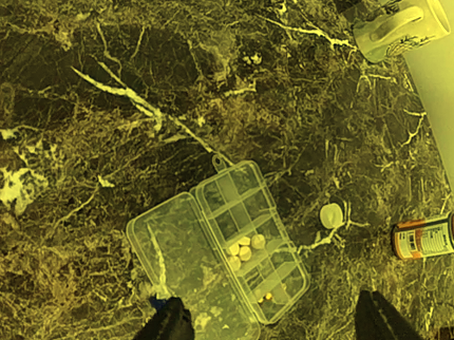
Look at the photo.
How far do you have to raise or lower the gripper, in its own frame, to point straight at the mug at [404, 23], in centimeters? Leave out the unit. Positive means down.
-2.1
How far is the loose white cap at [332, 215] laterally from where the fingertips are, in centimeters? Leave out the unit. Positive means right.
6.4
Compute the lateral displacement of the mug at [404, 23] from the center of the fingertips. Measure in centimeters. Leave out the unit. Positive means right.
18.0
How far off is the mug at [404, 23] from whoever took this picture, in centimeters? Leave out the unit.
45.5
